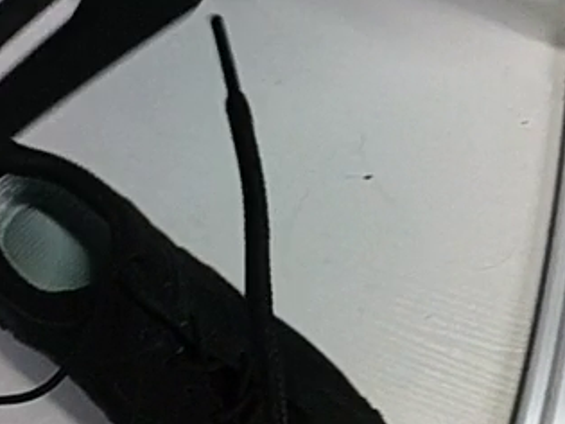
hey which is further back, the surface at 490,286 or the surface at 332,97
surface at 332,97

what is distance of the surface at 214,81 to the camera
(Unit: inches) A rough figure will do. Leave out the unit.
17

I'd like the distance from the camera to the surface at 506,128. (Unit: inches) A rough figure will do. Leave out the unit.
18

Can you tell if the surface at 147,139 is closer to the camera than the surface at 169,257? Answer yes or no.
No.

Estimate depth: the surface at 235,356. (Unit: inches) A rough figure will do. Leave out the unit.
10

